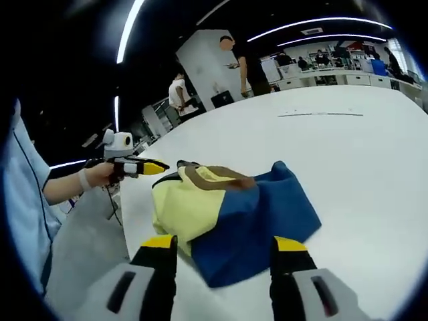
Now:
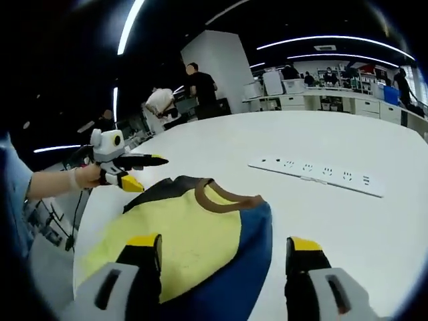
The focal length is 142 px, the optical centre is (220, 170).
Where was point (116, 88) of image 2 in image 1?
[116, 97]
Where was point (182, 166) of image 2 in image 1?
[222, 131]
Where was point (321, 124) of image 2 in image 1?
[317, 92]
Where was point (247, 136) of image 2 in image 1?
[264, 107]
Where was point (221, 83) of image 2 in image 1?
[220, 77]
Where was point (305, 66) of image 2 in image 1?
[296, 51]
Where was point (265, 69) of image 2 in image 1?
[260, 59]
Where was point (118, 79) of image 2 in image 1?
[119, 87]
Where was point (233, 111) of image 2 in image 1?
[236, 101]
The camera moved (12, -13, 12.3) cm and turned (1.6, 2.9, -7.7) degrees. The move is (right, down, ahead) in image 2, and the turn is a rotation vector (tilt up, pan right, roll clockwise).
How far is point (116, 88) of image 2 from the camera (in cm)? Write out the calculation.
Match in image 1: (116, 97)
Lens distortion: too large to triangulate
Depth by eye ≈ 277.1 cm
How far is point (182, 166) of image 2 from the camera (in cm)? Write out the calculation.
Match in image 1: (222, 131)
Lens distortion: small
With the camera's turn undone = (222, 131) rotated by (-1.6, -2.9, 7.7) degrees = (220, 135)
Parallax in x = 220 - 182 = 38 px
Pixels from centre = 220 - 220 = 0 px
Depth = (focal length * move right - pixels from centre * move ahead) / parallax = (142 * 12 - 0 * 12.3) / 38 = (1704 - 0) / 38 = 1704 / 38 = 44.8 cm
